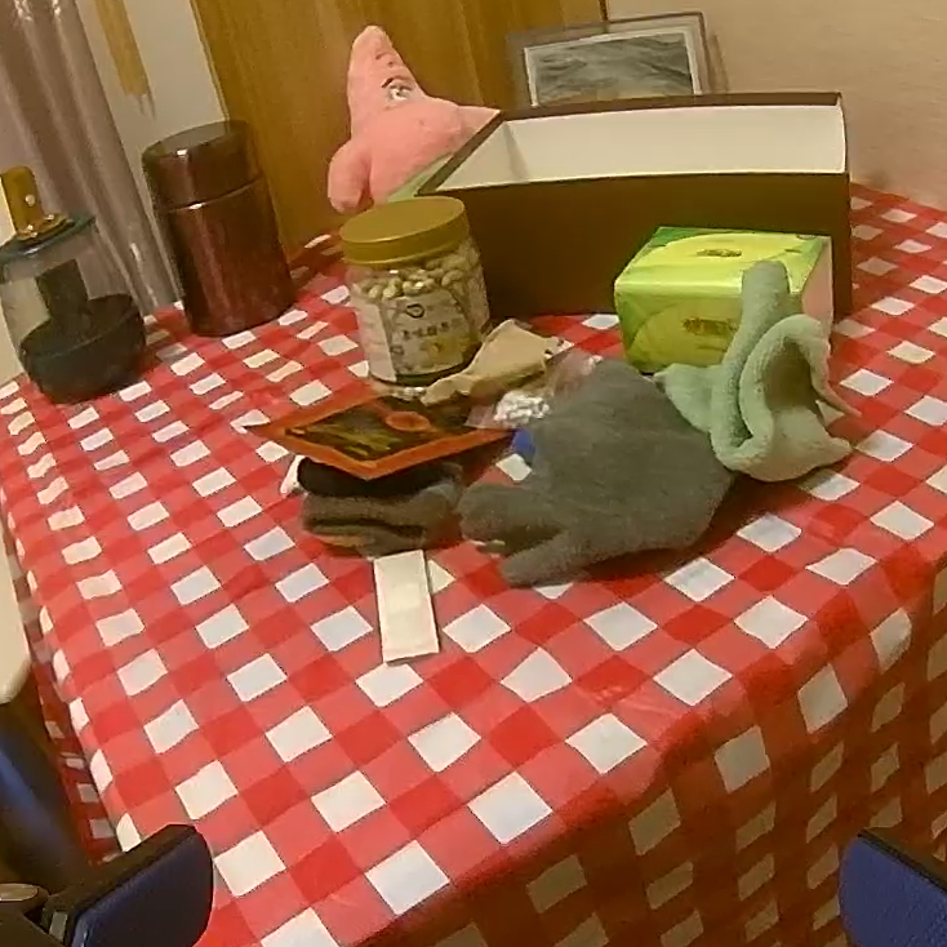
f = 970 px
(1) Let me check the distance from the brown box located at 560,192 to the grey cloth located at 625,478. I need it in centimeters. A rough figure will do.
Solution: 29
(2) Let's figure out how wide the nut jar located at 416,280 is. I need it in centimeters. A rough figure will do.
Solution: 10
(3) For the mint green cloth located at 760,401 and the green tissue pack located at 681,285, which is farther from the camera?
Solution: green tissue pack
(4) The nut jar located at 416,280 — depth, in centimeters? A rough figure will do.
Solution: 64
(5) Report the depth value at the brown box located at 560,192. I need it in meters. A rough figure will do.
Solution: 0.69
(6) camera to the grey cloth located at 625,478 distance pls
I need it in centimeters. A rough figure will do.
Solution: 53
